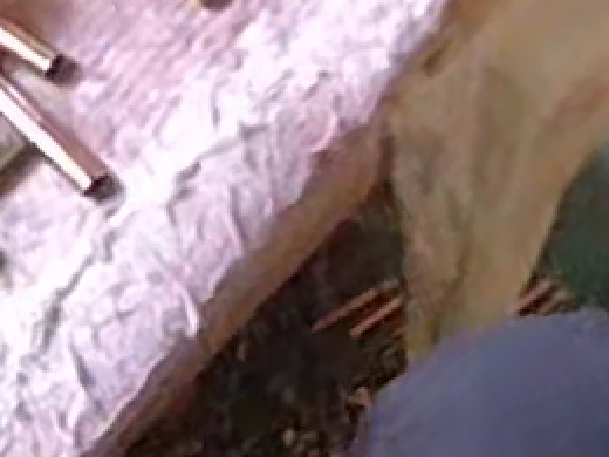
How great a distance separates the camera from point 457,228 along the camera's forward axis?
26.25 inches

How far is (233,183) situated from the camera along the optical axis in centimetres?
45.3

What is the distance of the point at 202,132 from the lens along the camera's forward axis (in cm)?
46.0

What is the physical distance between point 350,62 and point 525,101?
0.144m

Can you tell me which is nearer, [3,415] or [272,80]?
[3,415]

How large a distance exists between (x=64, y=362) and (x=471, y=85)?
8.49 inches

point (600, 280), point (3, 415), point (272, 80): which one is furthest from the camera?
point (600, 280)

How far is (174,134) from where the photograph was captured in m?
0.463

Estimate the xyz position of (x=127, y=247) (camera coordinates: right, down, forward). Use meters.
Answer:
(-0.058, 0.006, 0.443)

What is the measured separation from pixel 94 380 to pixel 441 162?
219 mm

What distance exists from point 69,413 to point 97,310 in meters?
0.034

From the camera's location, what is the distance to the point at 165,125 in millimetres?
464

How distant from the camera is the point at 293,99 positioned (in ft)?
1.528

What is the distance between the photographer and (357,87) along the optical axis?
0.470 m

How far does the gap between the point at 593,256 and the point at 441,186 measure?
431 millimetres

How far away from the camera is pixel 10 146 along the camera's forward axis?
1.513 feet

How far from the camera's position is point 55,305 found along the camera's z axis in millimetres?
438

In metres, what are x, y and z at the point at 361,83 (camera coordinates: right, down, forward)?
(0.020, -0.050, 0.470)

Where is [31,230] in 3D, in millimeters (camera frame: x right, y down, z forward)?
(-92, 1, 454)

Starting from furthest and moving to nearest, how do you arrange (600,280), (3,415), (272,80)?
(600,280), (272,80), (3,415)

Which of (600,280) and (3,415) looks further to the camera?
(600,280)

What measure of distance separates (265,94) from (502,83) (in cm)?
14.1
